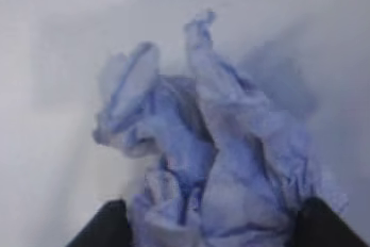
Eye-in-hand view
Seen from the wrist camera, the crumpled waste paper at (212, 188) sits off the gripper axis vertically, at 1.1 centimeters up.
